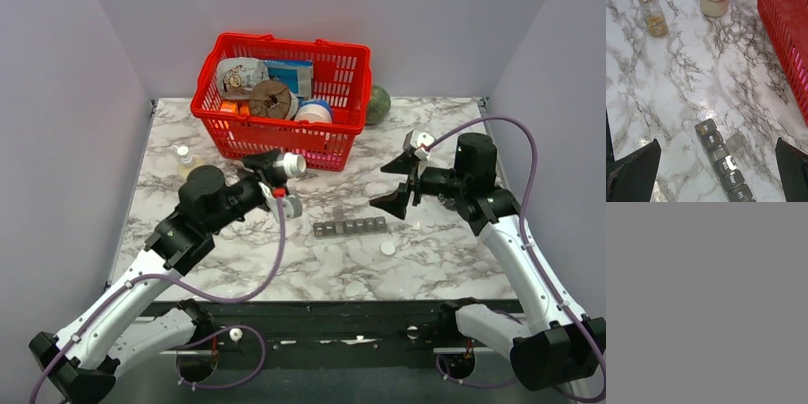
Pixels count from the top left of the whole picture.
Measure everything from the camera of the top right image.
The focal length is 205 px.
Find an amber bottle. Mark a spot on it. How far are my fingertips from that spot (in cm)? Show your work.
Where the fingertips would meet: at (717, 147), depth ≈ 14.9 cm
Amber bottle: at (654, 15), depth ≈ 48.8 cm
Forward = object depth − fingertip depth = 48.8 − 14.9 = 33.9 cm
Right of the fingertips ≈ -16.6 cm
Down from the fingertips ≈ -27.1 cm
Straight-line distance = √(forward² + right² + down²) = √(33.9² + (-16.6)² + (-27.1)²) = 46.5 cm
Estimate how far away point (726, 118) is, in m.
0.438
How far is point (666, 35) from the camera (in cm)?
54.0
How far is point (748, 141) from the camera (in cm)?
41.6
